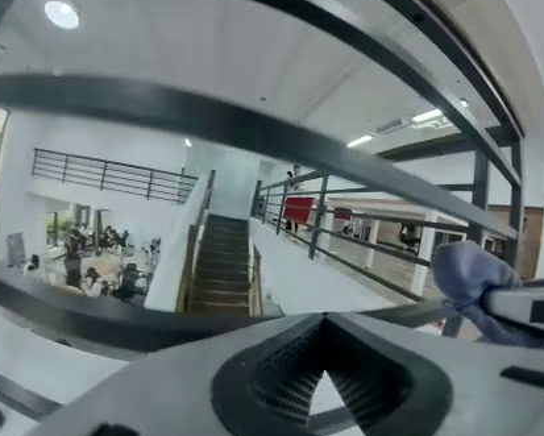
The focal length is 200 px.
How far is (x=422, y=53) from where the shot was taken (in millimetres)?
2078

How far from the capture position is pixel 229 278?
4593mm

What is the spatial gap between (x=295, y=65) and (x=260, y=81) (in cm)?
129.3

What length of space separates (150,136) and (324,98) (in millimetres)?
5339

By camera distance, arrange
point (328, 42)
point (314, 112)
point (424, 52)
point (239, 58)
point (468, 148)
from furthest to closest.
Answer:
point (314, 112) > point (239, 58) > point (328, 42) > point (424, 52) > point (468, 148)

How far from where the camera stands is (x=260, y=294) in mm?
3724

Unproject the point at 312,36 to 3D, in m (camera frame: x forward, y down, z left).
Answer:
(2.844, -3.319, -0.542)

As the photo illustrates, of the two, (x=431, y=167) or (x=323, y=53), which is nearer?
(x=323, y=53)

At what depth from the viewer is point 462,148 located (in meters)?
0.565

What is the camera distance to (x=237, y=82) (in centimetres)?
505.6

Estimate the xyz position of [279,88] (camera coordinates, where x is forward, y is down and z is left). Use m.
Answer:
(4.945, -3.509, -0.070)

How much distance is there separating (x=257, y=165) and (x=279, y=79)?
12.875 feet

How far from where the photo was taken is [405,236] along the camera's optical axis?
12.824 ft

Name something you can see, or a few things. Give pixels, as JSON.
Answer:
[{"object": "cloth", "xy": [472, 278]}]

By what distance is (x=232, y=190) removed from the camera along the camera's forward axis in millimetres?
7894

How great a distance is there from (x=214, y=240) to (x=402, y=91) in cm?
574.3

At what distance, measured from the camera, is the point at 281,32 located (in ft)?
9.737

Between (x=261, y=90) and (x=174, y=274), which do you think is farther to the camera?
(x=261, y=90)
